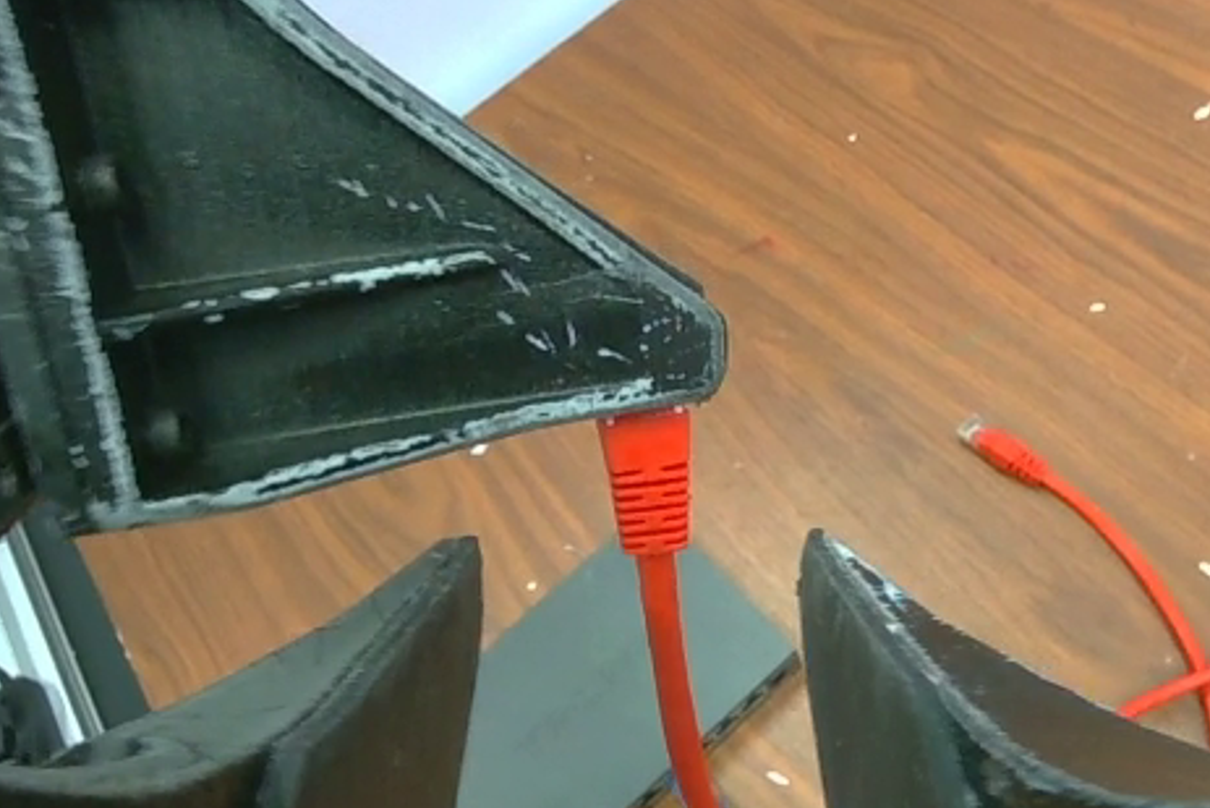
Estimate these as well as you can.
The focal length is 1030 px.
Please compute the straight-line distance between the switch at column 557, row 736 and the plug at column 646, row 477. 32.2 centimeters
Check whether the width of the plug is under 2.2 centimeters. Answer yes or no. Yes
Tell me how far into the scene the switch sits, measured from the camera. 44.5 centimeters
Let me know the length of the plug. 2.1 centimeters
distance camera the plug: 15.0 centimeters
